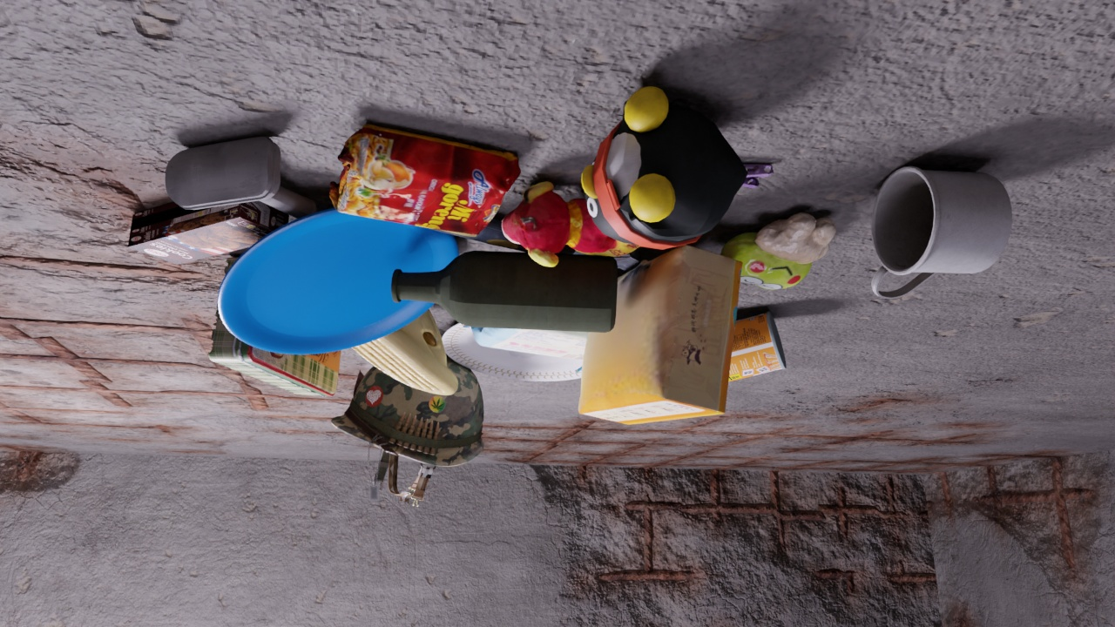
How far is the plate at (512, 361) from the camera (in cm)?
109.9
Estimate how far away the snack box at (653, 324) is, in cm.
78.5
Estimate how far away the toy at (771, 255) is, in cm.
74.5
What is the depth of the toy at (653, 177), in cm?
55.6
